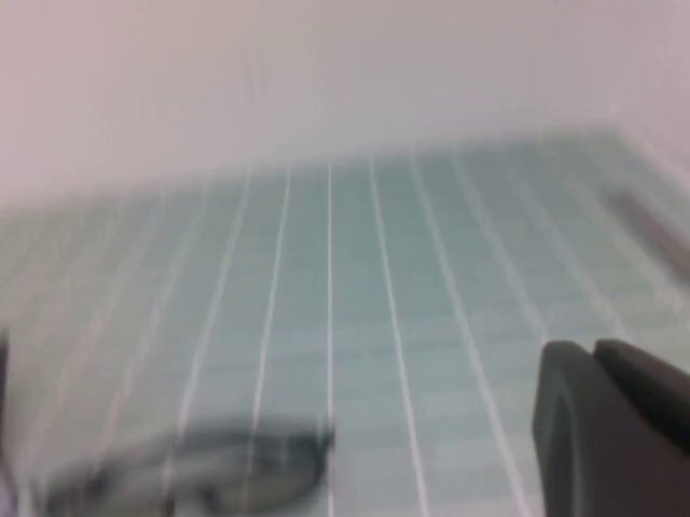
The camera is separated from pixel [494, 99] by 731 millimeters.
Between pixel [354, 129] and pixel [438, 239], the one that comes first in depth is pixel [438, 239].
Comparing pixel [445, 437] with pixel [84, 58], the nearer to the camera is pixel [445, 437].
